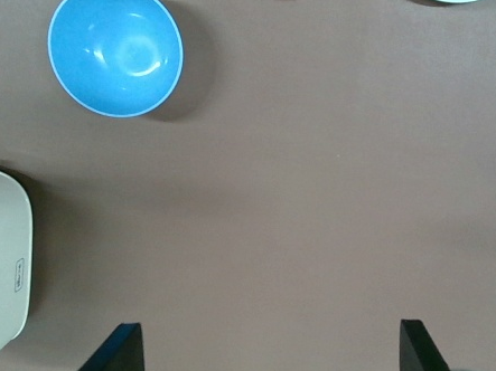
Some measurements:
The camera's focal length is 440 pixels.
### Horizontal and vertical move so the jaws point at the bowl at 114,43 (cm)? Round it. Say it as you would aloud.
left: twenty centimetres; up: seventeen centimetres

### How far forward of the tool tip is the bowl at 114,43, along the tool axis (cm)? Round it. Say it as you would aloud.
thirty-three centimetres

